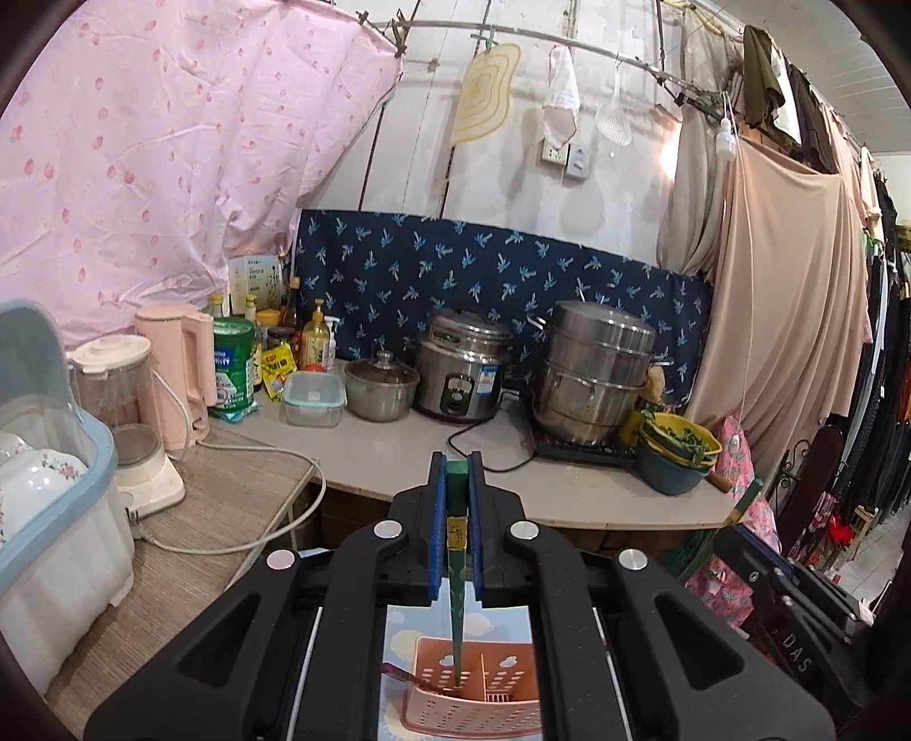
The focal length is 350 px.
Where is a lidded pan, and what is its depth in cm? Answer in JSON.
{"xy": [380, 385], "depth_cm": 79.3}
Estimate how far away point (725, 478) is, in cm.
75.2
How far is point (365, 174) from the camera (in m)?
1.05
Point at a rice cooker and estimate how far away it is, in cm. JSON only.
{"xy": [462, 365], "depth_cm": 83.6}
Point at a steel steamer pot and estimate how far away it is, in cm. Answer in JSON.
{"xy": [598, 371], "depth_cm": 74.1}
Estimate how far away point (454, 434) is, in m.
0.83
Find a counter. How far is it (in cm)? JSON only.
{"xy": [399, 456], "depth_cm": 70.3}
